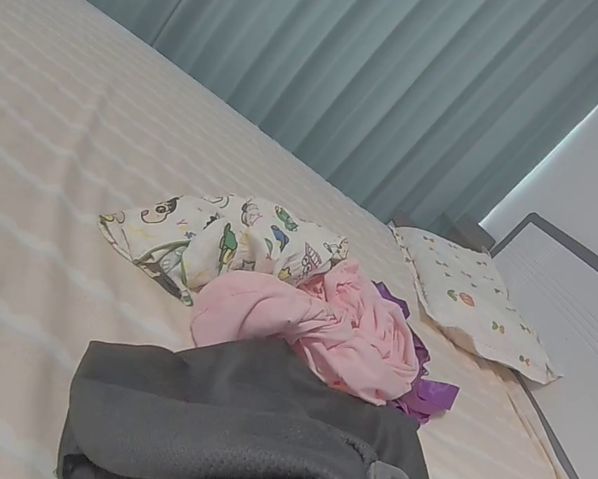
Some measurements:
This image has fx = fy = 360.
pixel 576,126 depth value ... 142.1cm
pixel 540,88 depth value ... 140.4cm
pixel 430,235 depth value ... 128.5cm
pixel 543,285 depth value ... 101.7cm
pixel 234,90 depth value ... 157.0cm
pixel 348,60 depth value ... 147.8cm
